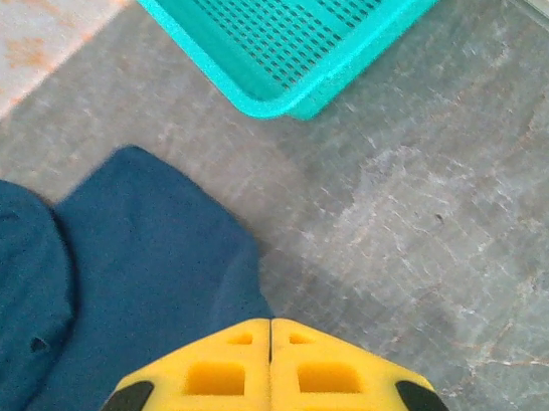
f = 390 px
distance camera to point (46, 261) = 0.456 metres
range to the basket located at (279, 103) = 0.284 metres
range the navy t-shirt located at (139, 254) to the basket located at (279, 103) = 0.242 metres
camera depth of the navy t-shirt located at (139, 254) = 0.425 metres
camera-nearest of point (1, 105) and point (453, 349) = point (453, 349)
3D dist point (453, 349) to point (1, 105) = 0.643 metres
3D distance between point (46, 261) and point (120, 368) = 0.157 metres
